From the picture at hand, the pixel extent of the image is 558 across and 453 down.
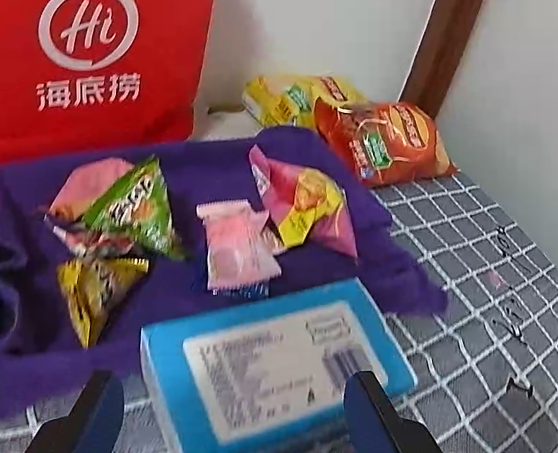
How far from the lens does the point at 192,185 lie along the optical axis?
41.8 centimetres

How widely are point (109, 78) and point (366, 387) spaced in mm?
353

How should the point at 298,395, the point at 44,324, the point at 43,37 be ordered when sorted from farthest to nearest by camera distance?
the point at 43,37, the point at 44,324, the point at 298,395

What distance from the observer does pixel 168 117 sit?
1.385 feet

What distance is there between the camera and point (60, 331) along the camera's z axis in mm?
275

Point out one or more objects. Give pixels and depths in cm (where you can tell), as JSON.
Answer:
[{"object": "checked cover", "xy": [494, 285], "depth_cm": 43.4}, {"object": "blue box", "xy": [274, 374], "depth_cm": 23.8}, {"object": "purple cloth", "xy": [40, 328]}, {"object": "red bag", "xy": [87, 19], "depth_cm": 30.7}]

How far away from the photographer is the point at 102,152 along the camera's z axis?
0.38 metres

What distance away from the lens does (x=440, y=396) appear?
1.050 feet

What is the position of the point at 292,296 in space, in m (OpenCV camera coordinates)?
(0.009, 0.045, 0.283)

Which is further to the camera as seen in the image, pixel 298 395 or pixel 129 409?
pixel 129 409

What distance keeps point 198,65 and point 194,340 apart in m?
0.27

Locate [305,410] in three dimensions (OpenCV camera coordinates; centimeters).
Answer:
(1.6, 10.0, 22.8)

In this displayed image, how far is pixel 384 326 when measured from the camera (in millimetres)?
284

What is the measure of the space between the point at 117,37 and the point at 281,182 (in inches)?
7.51

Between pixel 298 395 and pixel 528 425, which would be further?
pixel 528 425

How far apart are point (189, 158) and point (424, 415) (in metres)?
0.31

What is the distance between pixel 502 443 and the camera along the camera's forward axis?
0.30 m

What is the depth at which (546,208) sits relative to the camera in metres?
0.62
